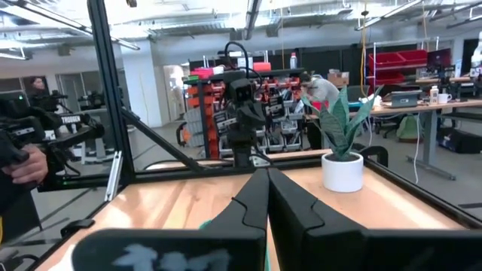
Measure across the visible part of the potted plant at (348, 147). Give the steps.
True size ≈ 22.4 cm
Opposite edges: (337, 96), (358, 190)
Size in the image = √((358 - 337)² + (190 - 96)²) = 96 px
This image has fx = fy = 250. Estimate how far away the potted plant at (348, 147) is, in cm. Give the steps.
Depth = focal length · true size / size in the image = 250 · 22.4 / 96 = 58.3 cm
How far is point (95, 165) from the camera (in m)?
2.889
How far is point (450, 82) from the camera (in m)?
2.478
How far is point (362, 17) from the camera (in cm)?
451.5
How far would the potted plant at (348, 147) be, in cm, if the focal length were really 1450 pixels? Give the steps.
Depth = focal length · true size / size in the image = 1450 · 22.4 / 96 = 338.3 cm
